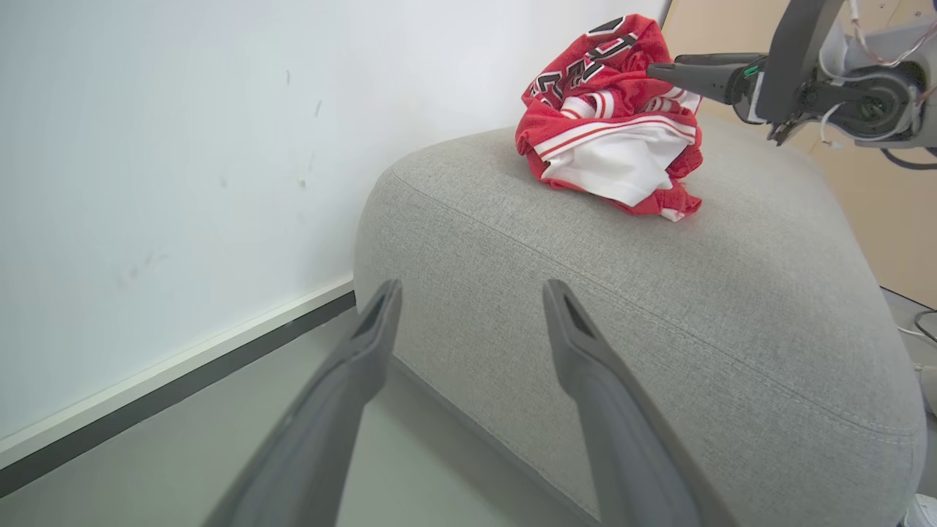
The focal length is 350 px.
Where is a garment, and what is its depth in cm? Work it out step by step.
Location: (610, 134)
Edge pixels: (525, 113), (695, 119)
Size in pixels = √((695 − 525)² + (119 − 113)²) = 170 px
Actual size ≈ 16.3 cm
Distance from the camera = focal length × actual size / size in pixels = 350 × 16.3 / 170 = 33.6 cm
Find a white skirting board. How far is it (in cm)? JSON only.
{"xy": [170, 372], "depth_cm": 41.0}
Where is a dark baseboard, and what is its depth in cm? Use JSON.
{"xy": [154, 407], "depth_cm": 41.8}
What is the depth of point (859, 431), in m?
0.216
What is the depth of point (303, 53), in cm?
38.1
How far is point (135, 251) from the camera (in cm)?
33.7
